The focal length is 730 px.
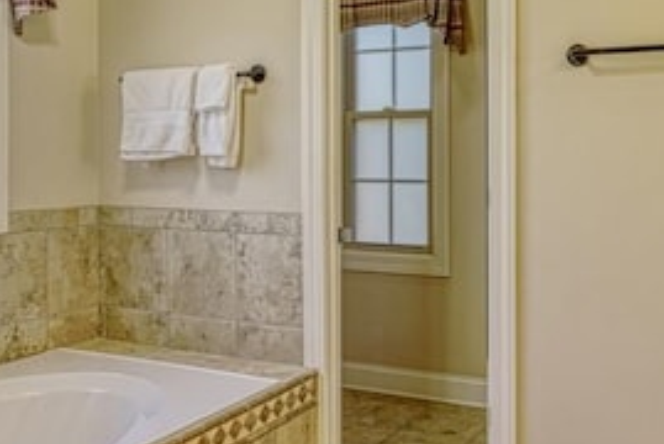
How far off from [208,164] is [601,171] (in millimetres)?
1433

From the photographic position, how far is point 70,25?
2.91m

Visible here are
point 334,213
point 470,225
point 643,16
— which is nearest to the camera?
point 643,16

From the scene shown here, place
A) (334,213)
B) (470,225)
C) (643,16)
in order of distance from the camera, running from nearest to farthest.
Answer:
(643,16), (334,213), (470,225)

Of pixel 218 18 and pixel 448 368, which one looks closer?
pixel 218 18

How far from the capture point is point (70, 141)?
2949mm

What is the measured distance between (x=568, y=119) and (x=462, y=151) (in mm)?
1449

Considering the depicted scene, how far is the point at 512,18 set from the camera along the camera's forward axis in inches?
85.2

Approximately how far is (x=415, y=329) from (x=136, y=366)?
156cm

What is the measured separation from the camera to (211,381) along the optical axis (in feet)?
8.22

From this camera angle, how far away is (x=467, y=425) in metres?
3.37

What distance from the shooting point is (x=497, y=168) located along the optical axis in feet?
7.30

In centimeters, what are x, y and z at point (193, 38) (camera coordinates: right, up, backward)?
(-52, 71, -279)

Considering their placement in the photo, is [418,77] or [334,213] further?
[418,77]

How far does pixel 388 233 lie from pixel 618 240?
5.95 ft

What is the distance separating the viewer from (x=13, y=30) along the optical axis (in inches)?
107

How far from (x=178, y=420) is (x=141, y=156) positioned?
3.57 ft

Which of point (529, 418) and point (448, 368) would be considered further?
point (448, 368)

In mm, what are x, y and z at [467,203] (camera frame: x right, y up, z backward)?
(675, 97, -3573)

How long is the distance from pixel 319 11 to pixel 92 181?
1.21 m

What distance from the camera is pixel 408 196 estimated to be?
3745 mm

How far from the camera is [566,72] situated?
2.12 metres

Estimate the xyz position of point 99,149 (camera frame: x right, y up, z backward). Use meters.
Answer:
(-0.94, 0.31, -3.06)
